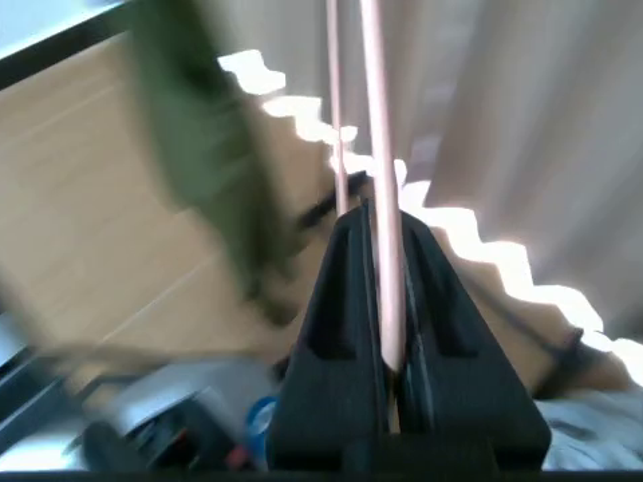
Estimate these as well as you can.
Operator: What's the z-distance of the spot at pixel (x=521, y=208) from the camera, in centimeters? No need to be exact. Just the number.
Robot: 97
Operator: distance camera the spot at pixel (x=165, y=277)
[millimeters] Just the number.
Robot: 1201
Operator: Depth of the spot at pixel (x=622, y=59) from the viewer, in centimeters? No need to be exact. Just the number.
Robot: 61
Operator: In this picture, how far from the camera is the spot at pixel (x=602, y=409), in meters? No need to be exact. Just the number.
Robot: 0.56
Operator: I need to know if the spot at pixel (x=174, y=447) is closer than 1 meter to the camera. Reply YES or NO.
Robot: YES
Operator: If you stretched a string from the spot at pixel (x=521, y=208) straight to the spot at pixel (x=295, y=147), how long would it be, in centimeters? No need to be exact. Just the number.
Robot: 72
